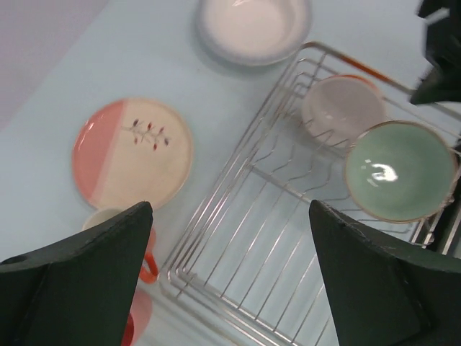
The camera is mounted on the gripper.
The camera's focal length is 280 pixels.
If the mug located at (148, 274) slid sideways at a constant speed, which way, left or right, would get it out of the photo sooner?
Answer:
left
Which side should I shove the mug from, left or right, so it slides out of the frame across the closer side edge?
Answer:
right
